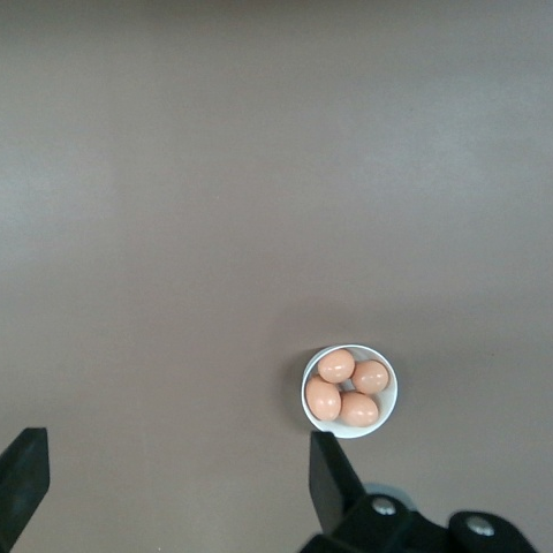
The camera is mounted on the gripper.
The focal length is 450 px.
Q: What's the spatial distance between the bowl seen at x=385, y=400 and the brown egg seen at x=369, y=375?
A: Approximately 1.8 inches.
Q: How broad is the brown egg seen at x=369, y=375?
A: Approximately 1.7 inches.
